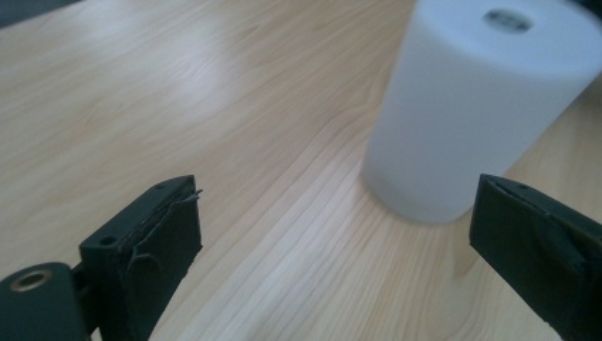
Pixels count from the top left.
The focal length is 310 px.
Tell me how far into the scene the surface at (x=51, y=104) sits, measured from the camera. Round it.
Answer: 10 inches
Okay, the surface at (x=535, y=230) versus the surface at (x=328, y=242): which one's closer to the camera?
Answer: The surface at (x=535, y=230)
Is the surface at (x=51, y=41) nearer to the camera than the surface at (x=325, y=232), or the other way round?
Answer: The surface at (x=325, y=232)
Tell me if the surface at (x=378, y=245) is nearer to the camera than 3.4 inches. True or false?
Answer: False
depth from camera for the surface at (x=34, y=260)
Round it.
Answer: 7 inches
